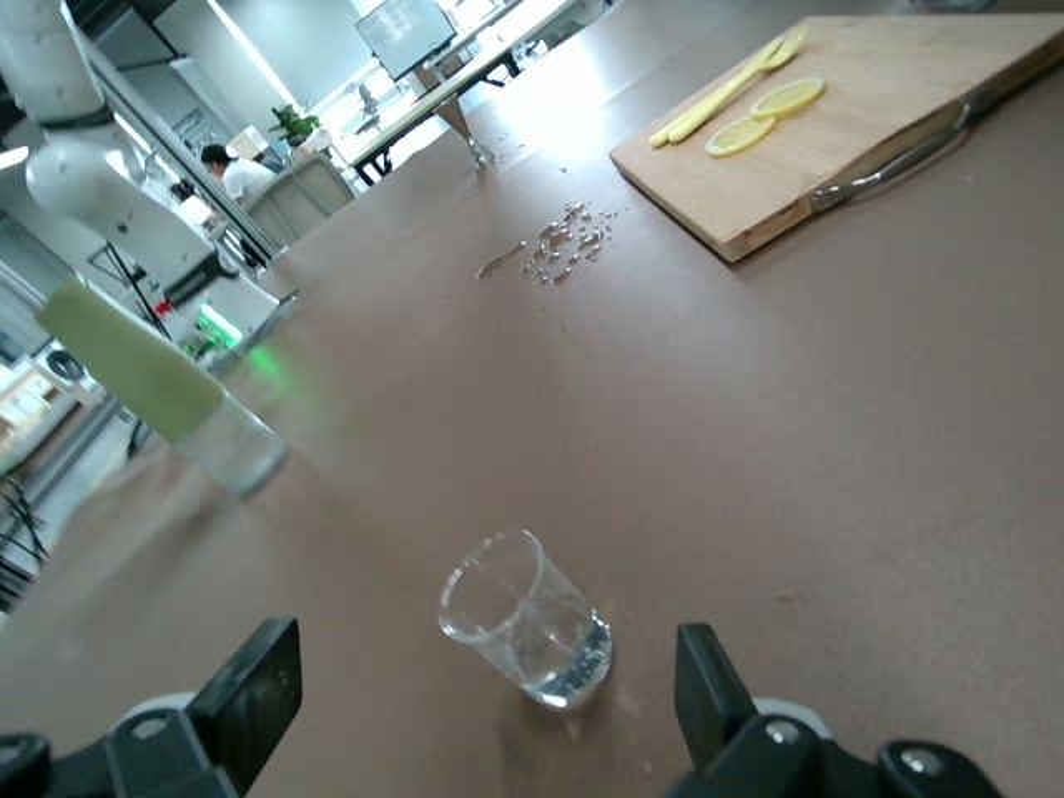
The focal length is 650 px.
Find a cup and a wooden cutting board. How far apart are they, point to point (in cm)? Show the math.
Cup: at (571, 644), depth ≈ 24.3 cm
Wooden cutting board: at (900, 73), depth ≈ 44.7 cm
Difference across the image ≈ 40.3 cm
Depth difference = 44.7 - 24.3 = 20.4 cm
Straight-line distance = sqrt(difference across the image^2 + depth difference^2) = sqrt(40.3^2 + 20.4^2) = 45.2 cm
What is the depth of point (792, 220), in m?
0.411
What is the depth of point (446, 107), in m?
1.041
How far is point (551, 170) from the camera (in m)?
0.841
